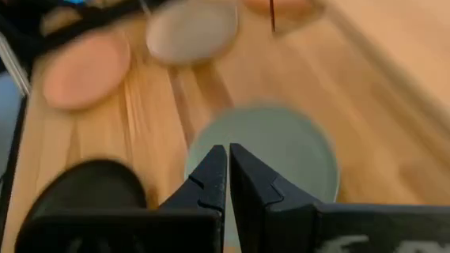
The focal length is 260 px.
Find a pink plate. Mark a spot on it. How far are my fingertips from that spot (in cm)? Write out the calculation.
Where the fingertips would meet: at (226, 155), depth ≈ 10.9 cm
Pink plate: at (87, 70), depth ≈ 54.7 cm
Forward = object depth - fingertip depth = 54.7 - 10.9 = 43.8 cm
Right of the fingertips ≈ -25.5 cm
Down from the fingertips ≈ -10.6 cm
Straight-line distance = √(forward² + right² + down²) = √(43.8² + (-25.5)² + (-10.6)²) = 51.8 cm
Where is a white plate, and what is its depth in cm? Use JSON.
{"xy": [192, 28], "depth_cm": 52.3}
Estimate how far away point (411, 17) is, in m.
0.214
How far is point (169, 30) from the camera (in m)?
0.543
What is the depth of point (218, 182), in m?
0.071
